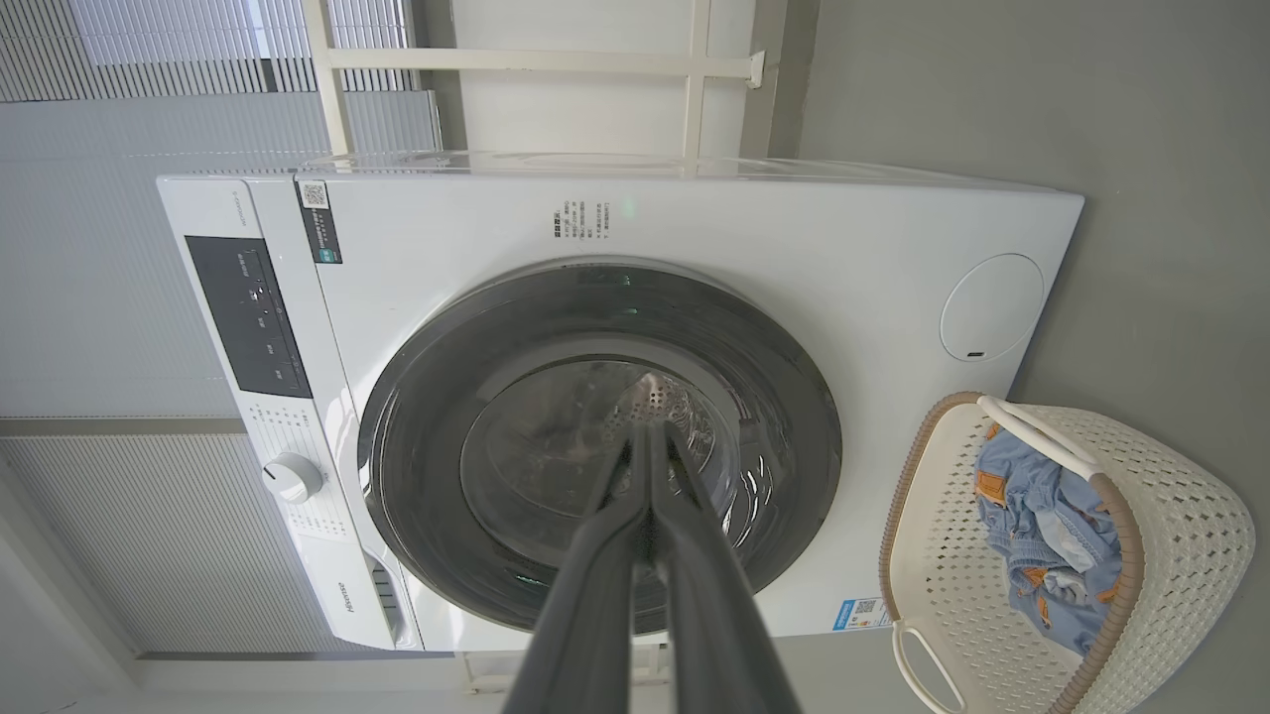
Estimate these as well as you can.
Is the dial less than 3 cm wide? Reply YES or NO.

NO

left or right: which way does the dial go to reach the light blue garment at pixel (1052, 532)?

right

